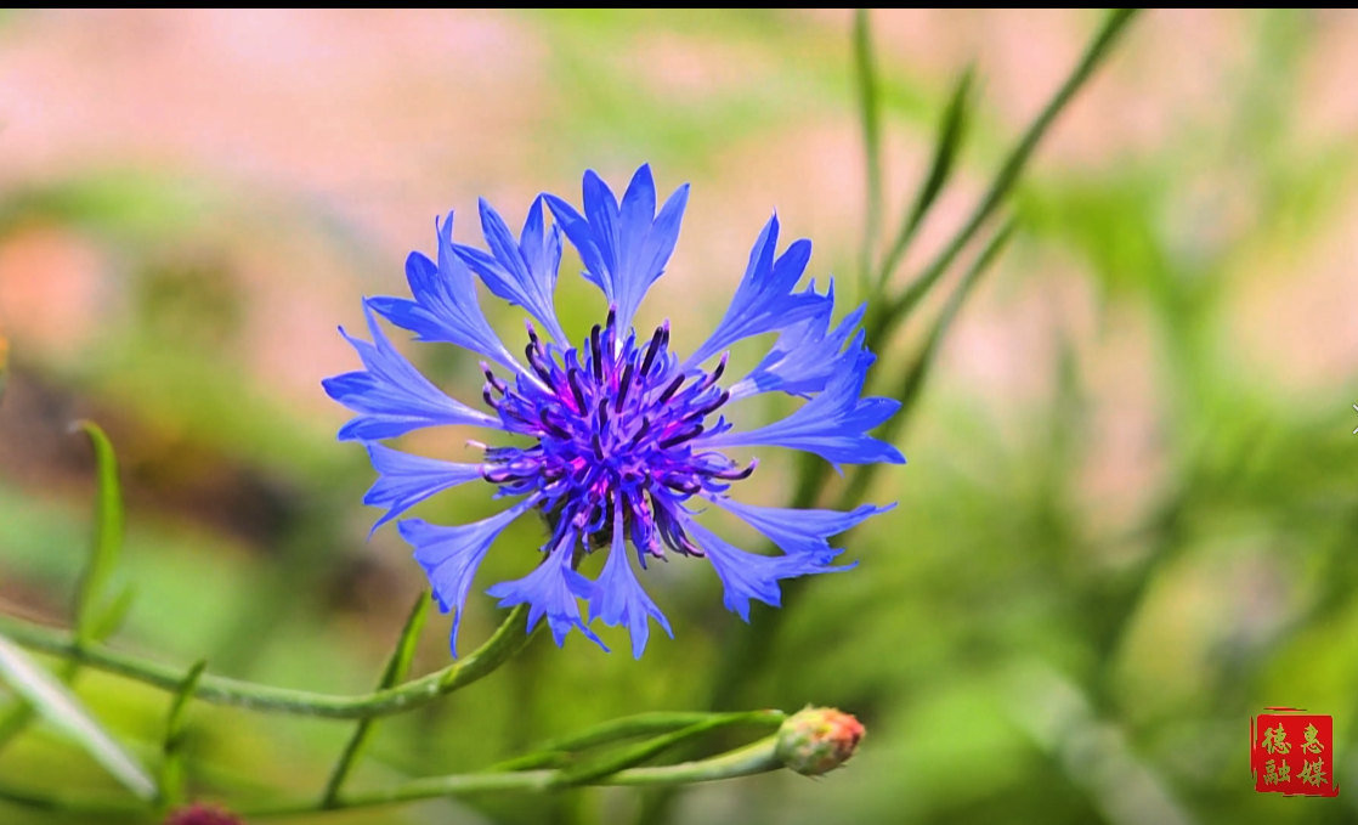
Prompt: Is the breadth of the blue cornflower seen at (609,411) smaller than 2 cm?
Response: no

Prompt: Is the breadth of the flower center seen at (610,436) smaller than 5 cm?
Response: yes

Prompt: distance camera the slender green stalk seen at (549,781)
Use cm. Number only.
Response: 14.0

